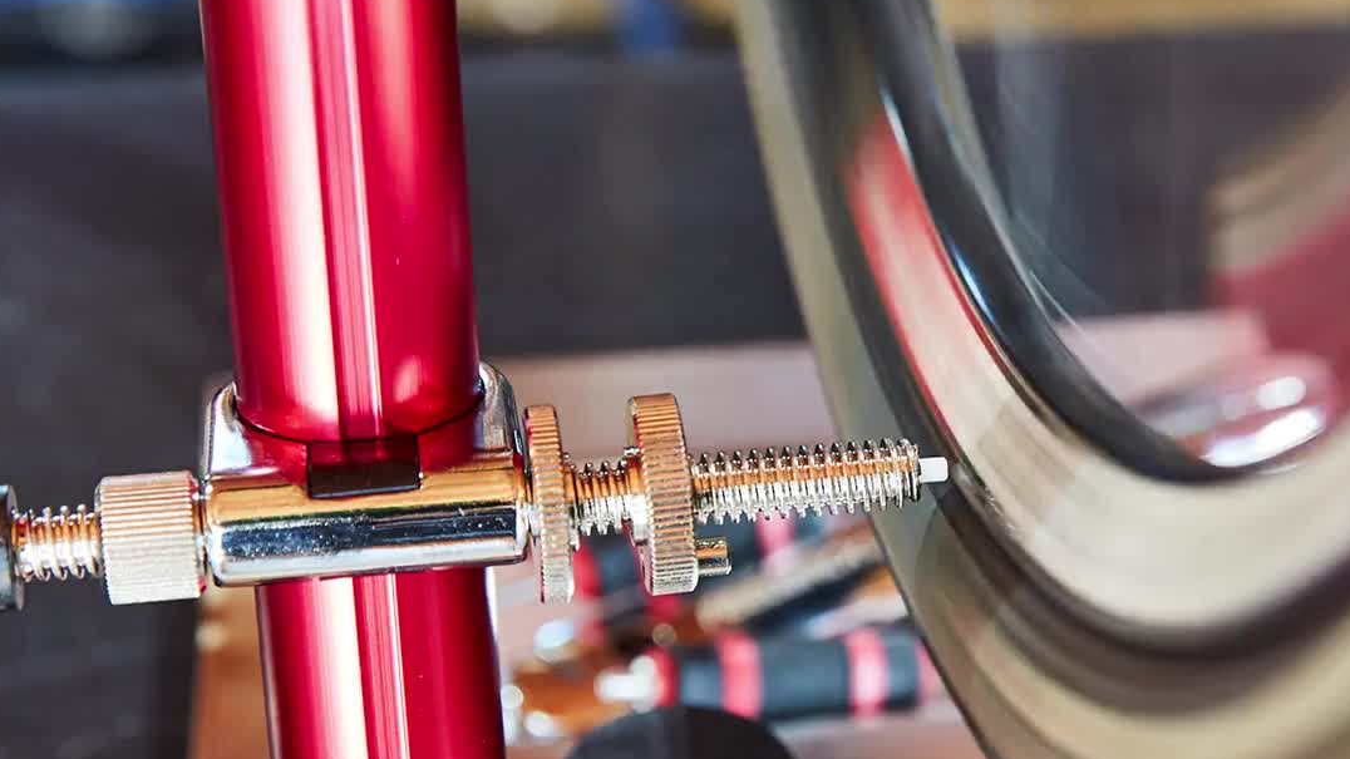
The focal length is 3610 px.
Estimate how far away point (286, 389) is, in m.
0.391
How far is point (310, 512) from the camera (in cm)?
37.4
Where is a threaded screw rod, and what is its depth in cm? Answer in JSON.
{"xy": [757, 481], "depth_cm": 39.3}
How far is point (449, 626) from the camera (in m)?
0.405
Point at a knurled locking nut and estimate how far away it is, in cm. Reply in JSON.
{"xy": [664, 493], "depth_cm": 38.8}
